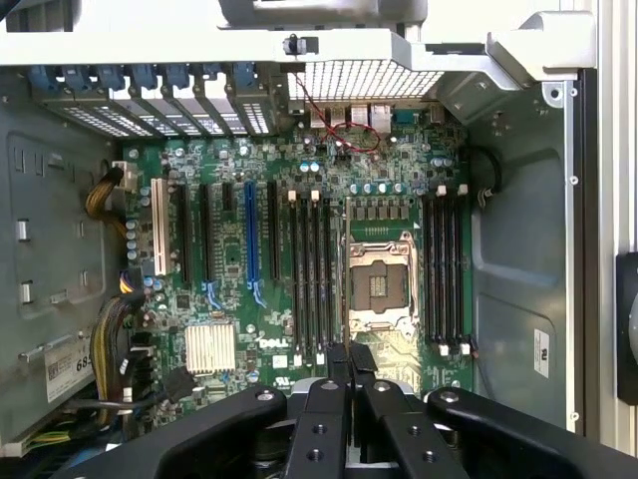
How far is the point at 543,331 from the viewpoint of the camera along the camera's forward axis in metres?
0.265

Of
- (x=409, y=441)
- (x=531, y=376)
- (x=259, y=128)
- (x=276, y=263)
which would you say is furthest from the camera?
(x=276, y=263)

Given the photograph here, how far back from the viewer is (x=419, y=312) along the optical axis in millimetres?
375

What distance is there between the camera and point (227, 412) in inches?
3.70

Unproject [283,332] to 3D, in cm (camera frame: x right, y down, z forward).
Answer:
(-3.3, 8.4, 37.0)

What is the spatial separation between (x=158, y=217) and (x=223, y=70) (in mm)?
155

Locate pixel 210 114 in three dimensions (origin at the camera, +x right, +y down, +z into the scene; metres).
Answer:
(-0.081, -0.098, 0.295)

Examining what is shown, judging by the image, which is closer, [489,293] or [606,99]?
[606,99]

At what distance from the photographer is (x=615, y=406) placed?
22.0 cm

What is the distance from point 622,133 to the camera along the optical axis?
0.713ft

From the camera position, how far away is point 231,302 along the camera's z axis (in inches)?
14.45

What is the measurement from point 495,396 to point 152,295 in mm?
319

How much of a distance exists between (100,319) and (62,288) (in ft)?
0.109

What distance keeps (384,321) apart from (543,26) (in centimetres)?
25.6

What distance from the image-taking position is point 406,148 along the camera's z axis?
0.369 m

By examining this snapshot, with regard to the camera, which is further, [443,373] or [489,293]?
[443,373]

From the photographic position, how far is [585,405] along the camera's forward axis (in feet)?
0.745
